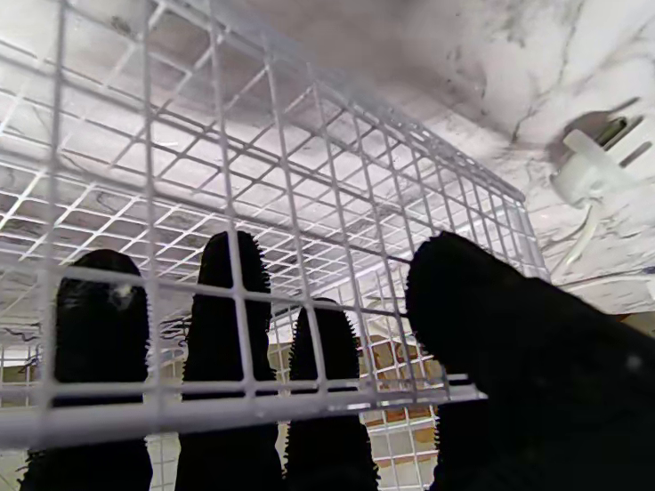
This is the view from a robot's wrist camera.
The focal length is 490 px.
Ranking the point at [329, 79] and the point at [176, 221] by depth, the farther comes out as the point at [176, 221].
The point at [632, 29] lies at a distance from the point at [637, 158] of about 11.0 cm.
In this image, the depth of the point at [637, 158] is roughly 24.5 cm.
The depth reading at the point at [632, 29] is 15.6 cm.
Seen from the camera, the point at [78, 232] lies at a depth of 20.7 cm.
